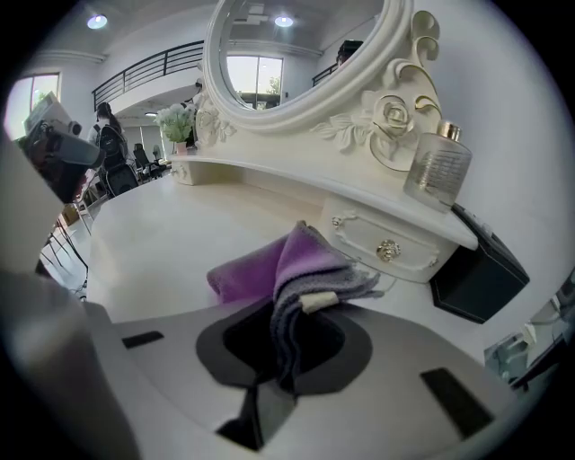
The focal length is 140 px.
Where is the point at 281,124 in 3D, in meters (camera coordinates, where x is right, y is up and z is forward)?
(-0.011, 0.208, 0.232)

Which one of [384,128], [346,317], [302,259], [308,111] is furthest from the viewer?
[308,111]

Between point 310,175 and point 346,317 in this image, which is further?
point 310,175

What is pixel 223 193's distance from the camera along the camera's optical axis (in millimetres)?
311

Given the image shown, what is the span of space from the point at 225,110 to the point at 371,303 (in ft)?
1.642

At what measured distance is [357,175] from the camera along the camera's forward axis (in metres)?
0.212

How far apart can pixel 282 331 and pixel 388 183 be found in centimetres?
22.4

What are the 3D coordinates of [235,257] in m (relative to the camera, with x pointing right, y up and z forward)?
(-0.065, -0.037, 0.164)

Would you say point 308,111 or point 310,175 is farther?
point 308,111

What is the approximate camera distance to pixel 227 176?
398 mm

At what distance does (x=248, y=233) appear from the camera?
20.2 centimetres

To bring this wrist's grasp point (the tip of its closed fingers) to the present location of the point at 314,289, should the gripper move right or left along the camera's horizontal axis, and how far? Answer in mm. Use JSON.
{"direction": "right", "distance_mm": 23}

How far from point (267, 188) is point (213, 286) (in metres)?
0.272

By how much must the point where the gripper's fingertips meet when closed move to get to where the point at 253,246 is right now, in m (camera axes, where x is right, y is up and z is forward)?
(-0.038, 0.028, 0.074)

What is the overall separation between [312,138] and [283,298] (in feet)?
0.868

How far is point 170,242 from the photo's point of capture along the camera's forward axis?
172 mm

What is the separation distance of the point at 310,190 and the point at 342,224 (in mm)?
148

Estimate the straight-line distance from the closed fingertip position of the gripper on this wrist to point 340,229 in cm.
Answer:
10.4

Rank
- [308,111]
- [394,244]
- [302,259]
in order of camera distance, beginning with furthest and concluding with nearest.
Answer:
1. [308,111]
2. [394,244]
3. [302,259]

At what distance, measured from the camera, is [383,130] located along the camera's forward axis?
0.151 m

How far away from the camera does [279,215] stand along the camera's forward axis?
0.807 ft

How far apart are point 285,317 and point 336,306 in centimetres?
3.3

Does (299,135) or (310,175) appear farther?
(299,135)

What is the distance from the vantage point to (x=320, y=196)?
27.3 cm

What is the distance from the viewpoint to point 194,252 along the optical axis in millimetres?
164

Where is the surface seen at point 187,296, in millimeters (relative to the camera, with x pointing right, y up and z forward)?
(-105, -72, 115)

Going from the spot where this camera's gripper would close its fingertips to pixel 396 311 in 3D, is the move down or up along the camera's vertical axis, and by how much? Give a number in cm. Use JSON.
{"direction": "down", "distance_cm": 3.6}
